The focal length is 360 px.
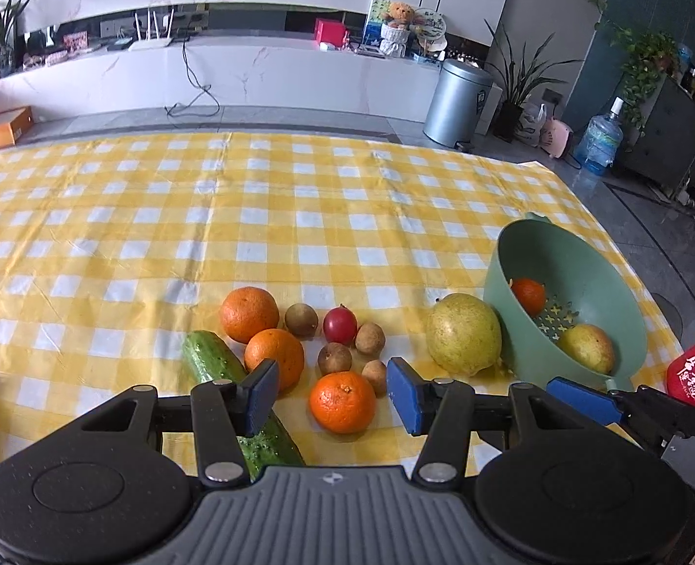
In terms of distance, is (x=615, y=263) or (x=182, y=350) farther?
(x=615, y=263)

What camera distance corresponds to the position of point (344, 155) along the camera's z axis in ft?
1.71

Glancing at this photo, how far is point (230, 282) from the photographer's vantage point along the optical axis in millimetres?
323

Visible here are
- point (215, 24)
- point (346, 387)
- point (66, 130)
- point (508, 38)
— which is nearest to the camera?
point (346, 387)

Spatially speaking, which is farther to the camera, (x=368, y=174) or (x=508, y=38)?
(x=508, y=38)

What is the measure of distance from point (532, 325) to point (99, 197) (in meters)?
0.48

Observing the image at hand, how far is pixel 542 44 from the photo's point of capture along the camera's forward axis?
4.945 feet

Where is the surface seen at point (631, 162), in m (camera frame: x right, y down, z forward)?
(2.203, -0.906, 2.055)

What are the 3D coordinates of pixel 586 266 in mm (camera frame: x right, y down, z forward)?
(281, -18, 361)

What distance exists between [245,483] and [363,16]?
200.6 cm

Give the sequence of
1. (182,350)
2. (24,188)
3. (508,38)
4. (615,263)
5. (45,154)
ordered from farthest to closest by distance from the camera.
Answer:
1. (508,38)
2. (615,263)
3. (45,154)
4. (24,188)
5. (182,350)

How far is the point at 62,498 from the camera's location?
1.58 inches

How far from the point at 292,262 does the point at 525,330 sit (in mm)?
223

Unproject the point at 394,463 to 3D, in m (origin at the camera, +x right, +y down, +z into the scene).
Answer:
(0.035, 0.132, 0.242)

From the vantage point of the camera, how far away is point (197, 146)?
1.550ft

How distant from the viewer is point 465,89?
1390 mm

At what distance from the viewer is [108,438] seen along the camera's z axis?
60mm

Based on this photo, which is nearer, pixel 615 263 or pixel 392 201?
pixel 392 201

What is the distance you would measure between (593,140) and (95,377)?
272.2 cm

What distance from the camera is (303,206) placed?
0.42 metres

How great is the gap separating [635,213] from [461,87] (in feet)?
4.90

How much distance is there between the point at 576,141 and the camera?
212.2 centimetres

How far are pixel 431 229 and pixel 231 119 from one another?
130.8 centimetres
